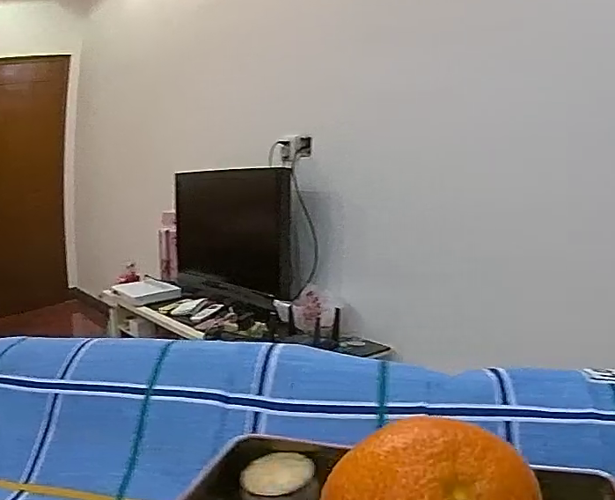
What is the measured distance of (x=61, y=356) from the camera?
0.39 m

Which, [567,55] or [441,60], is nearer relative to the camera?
[567,55]

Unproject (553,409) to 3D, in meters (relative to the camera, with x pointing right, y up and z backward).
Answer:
(0.150, -0.095, -0.294)

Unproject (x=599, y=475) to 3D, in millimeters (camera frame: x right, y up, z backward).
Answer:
(144, -109, -222)

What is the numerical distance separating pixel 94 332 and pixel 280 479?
11.862 ft

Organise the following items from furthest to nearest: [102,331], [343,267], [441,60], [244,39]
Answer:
[102,331] → [244,39] → [343,267] → [441,60]

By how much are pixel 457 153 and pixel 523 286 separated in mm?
412

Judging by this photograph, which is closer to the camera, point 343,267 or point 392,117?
point 392,117

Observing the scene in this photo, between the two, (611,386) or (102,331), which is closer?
(611,386)

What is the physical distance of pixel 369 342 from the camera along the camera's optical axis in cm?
169.8

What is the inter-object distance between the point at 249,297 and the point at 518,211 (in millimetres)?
1006

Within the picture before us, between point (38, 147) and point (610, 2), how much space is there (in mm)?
4281

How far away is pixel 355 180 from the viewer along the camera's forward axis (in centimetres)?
174.8

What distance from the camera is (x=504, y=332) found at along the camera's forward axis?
4.408 feet

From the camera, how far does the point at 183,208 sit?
2.33 m

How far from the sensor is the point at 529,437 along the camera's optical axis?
0.931ft

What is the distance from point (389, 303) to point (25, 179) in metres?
3.71

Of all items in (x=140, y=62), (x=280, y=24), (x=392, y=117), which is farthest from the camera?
(x=140, y=62)

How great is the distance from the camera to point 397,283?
1.63 meters

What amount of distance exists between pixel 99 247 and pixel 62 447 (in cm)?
370.8

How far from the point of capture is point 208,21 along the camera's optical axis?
8.175 feet

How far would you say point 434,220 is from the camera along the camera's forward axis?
4.966ft

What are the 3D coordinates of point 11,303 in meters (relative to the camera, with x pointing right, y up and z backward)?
(-2.508, -0.275, -4.064)
